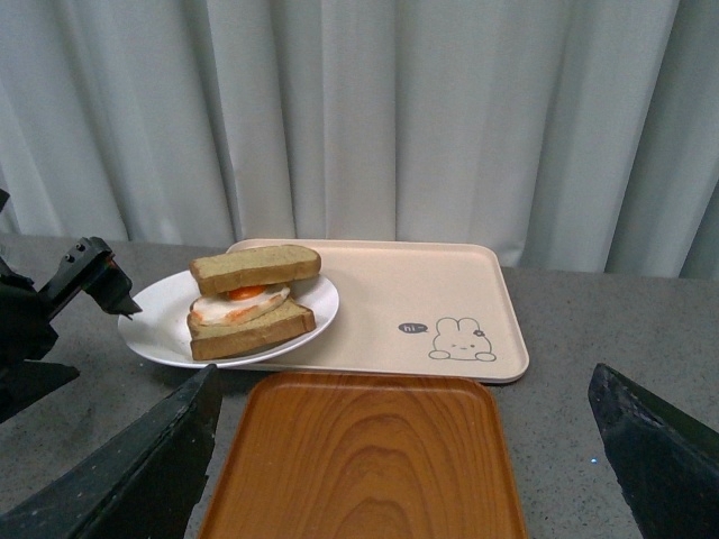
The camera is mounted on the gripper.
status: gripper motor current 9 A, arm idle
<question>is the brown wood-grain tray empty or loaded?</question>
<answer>empty</answer>
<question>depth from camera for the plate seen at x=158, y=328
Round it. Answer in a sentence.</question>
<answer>It's about 0.48 m away.</answer>
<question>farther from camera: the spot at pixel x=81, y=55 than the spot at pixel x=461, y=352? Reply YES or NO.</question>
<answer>YES.</answer>
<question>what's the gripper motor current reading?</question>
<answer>The gripper motor current is 9 A.</answer>
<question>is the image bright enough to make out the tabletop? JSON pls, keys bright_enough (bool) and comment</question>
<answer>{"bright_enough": true, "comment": "even lighting, grey speckled surface is clearly visible"}</answer>
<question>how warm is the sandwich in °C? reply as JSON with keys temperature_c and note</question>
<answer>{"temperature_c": null, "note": "can't tell temperature from a photo"}</answer>
